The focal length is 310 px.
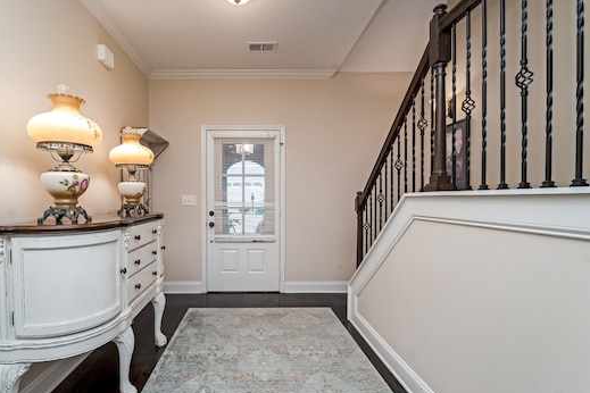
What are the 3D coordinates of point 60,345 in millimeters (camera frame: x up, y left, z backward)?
(-688, 1078, -1306)

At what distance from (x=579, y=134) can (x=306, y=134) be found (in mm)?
2990

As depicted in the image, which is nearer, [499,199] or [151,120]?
[499,199]

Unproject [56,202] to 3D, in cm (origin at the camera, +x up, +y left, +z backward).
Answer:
(-3, 125, -150)

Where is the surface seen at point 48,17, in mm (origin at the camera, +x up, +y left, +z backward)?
(1119, 1548, -1830)

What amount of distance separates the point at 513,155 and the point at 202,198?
10.3 feet

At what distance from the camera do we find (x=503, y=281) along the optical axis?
1.29 m

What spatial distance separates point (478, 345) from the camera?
1.40 metres

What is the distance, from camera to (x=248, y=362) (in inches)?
83.6

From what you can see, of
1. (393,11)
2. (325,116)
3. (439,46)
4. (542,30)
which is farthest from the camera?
(325,116)

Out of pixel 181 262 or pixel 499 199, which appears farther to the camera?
pixel 181 262

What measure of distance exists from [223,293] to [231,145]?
185cm

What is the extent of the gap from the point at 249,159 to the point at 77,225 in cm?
258

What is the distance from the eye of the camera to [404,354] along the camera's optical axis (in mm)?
2010

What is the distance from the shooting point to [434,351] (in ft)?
5.56

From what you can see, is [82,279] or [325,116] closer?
[82,279]

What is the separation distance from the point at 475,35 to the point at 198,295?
4128 millimetres

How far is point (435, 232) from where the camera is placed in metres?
1.74

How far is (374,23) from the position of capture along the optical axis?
3375 mm

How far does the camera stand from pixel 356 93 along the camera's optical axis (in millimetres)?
3959

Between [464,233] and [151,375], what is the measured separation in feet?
6.69

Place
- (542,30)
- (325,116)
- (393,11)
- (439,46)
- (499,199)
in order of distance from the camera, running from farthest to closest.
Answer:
(325,116) → (393,11) → (542,30) → (439,46) → (499,199)

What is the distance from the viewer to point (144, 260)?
2.03 m
